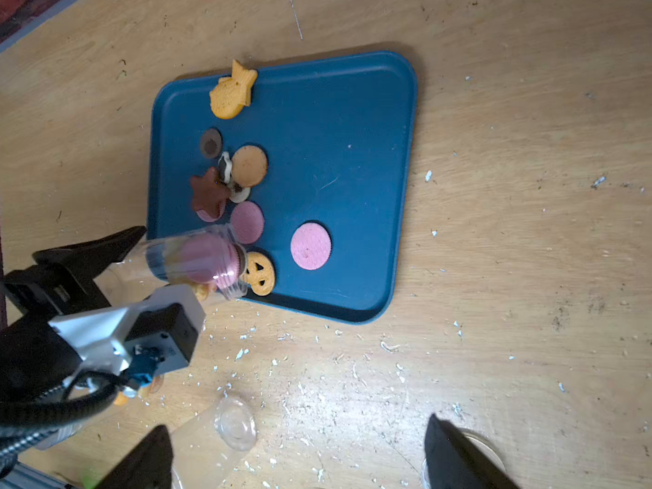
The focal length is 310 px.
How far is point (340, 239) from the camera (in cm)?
29.2
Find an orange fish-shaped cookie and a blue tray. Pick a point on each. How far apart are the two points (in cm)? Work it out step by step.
Orange fish-shaped cookie: pixel (230, 95), depth ≈ 31.9 cm
Blue tray: pixel (328, 118), depth ≈ 29.2 cm
Difference across the image ≈ 10.4 cm
Depth difference = 31.9 - 29.2 = 2.7 cm
Straight-line distance = √(difference across the image² + depth difference²) = √(10.4² + 2.7²) = 10.7 cm
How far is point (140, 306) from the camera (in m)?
0.195
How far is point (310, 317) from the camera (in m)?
0.313
